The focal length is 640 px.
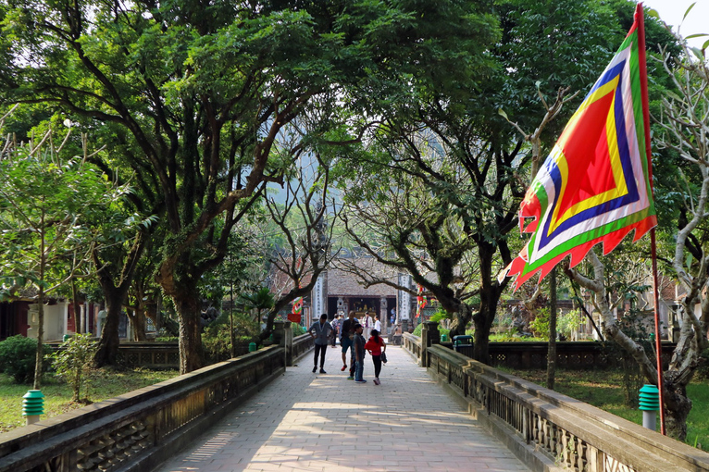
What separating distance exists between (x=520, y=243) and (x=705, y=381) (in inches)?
233

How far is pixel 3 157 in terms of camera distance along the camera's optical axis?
10477mm

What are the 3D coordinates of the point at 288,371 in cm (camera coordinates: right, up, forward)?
(-205, -420, 1977)

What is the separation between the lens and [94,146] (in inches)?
603

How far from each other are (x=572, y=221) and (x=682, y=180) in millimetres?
9173

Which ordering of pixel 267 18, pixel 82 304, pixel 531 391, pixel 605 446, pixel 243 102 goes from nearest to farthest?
pixel 605 446 → pixel 531 391 → pixel 267 18 → pixel 243 102 → pixel 82 304

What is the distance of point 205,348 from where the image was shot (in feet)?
62.8

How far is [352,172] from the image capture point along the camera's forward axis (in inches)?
687

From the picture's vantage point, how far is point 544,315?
86.0 feet

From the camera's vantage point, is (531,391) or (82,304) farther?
(82,304)

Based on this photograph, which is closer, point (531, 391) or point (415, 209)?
point (531, 391)

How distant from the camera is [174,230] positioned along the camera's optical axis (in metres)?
13.5

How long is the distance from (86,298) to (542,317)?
19.4 m

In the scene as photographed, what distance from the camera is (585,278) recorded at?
27.9 feet

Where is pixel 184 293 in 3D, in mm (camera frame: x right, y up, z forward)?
(-3662, -1248, 13773)

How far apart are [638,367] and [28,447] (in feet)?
37.4

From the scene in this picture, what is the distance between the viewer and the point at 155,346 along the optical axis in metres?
19.5

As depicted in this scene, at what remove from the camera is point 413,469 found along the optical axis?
702cm

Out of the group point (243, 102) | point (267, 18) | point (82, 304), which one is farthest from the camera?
point (82, 304)

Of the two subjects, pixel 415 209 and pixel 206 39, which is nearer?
pixel 206 39

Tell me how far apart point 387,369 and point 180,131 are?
9837 millimetres

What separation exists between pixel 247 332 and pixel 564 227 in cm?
1641

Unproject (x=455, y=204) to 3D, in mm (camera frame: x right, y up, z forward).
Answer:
(2118, 667, 13352)
